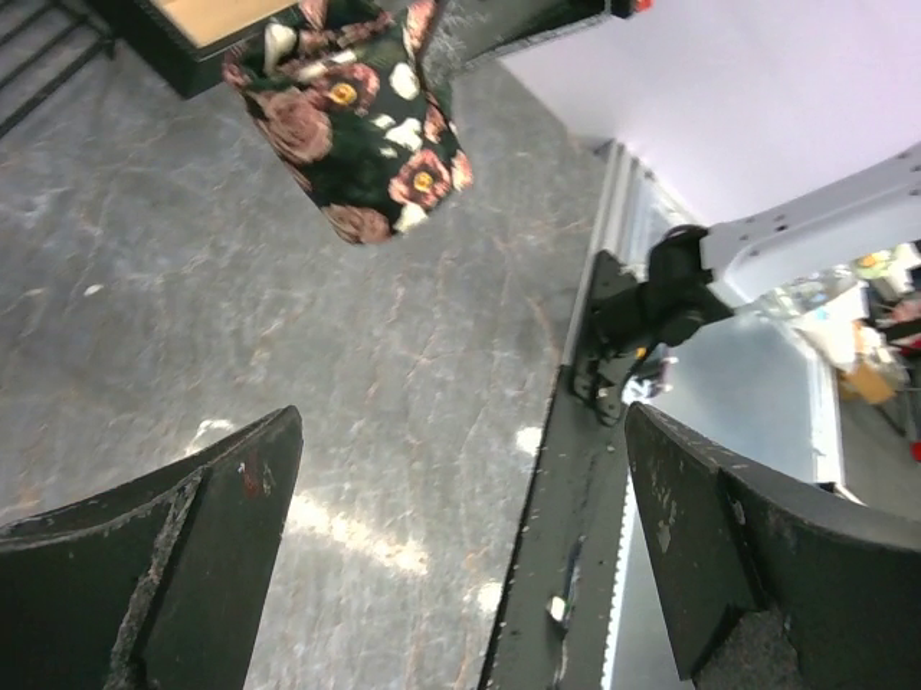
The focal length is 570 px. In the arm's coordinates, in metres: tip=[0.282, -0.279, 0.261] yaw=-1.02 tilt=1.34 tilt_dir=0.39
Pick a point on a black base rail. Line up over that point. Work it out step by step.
Black base rail: pixel (46, 86)
Spot straight below the gripper: (233, 515)
Gap right in the image: about -0.155 m
Gap up in the image: about 0.247 m
Image right, in the arm's axes = (cos(yaw), sin(yaw)) = (cos(-1.02), sin(-1.02)) = (0.523, -0.852)
Image up, in the arm's axes = (-sin(yaw), cos(yaw)) = (0.852, 0.523)
Move = gap right * image right + gap up * image up = -0.155 * (0.523, -0.852) + 0.247 * (0.852, 0.523) = (0.129, 0.261) m
New position = tip + move = (0.282, -0.279) + (0.129, 0.261) = (0.411, -0.018) m
Length of the move = sqrt(0.129^2 + 0.261^2) = 0.291 m
Lined up already (within 0.02 m)? 0.291 >= 0.02, so no
